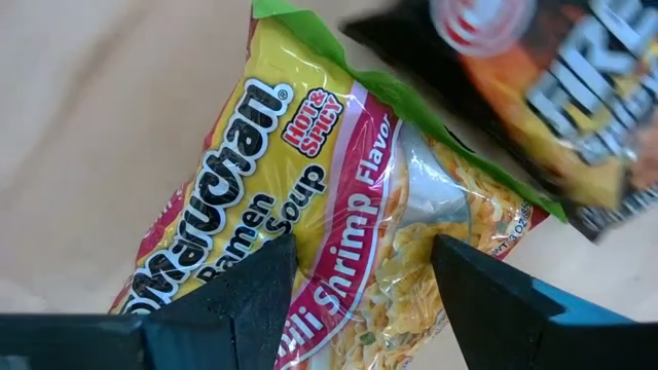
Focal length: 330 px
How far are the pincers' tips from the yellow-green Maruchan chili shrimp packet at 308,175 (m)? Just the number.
0.032
